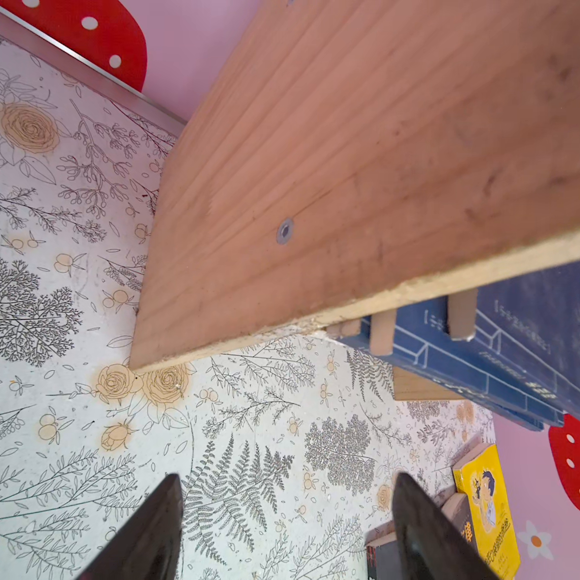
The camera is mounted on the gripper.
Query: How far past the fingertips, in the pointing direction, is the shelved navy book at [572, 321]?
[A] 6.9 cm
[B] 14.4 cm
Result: [A] 6.9 cm
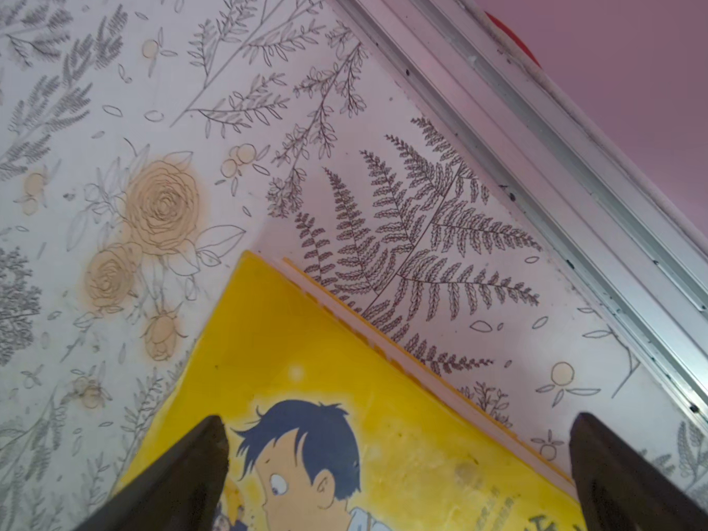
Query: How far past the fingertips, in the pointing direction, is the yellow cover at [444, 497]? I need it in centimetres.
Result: 0.7 cm.
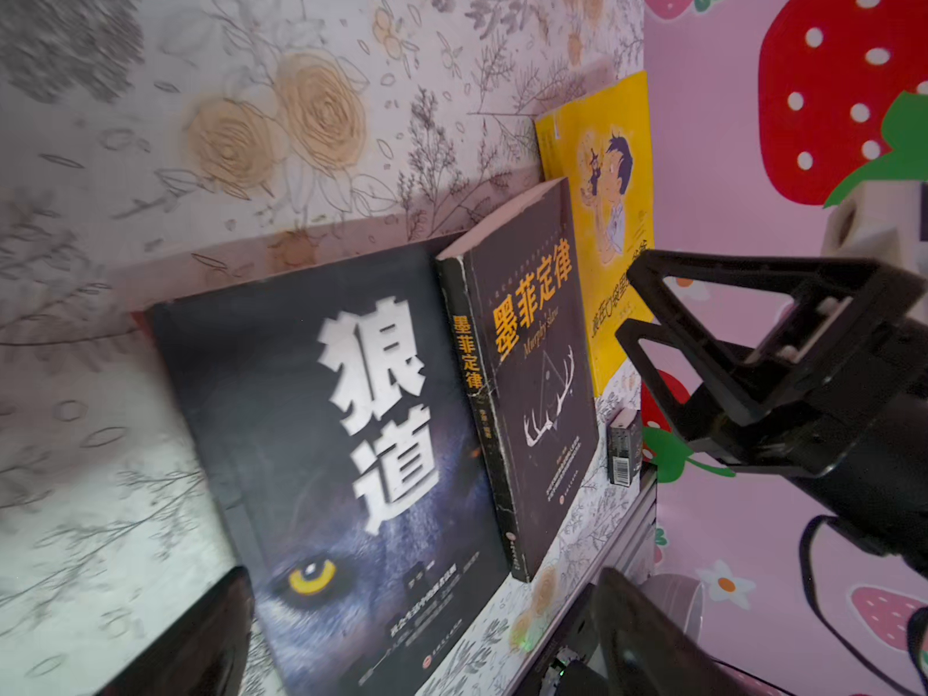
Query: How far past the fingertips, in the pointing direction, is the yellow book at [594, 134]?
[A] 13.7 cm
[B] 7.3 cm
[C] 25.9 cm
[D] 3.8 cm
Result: [C] 25.9 cm
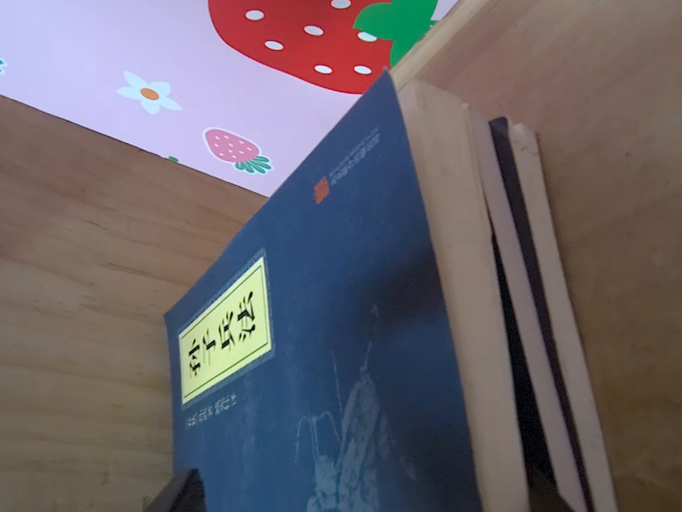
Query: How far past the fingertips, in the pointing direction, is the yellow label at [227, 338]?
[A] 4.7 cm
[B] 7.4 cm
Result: [B] 7.4 cm
